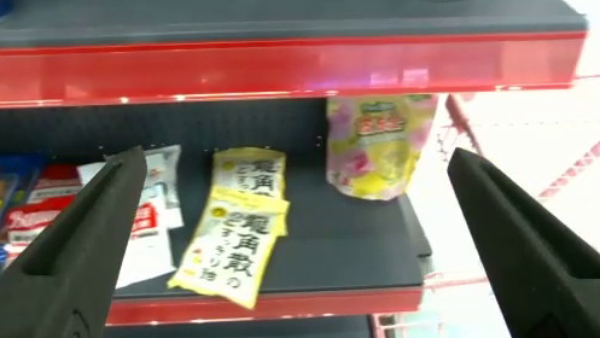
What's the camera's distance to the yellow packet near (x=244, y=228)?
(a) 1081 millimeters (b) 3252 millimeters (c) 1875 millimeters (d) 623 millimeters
(d) 623 millimeters
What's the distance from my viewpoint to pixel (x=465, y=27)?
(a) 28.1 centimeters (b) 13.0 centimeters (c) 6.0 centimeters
(a) 28.1 centimeters
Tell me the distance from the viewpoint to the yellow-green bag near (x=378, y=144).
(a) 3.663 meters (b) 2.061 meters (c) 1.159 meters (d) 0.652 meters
(d) 0.652 meters
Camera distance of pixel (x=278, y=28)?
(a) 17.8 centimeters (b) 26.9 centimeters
(b) 26.9 centimeters
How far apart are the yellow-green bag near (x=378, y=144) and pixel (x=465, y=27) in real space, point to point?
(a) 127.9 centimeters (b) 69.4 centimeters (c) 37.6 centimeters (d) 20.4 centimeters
(c) 37.6 centimeters
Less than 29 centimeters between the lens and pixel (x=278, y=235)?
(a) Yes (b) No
(b) No
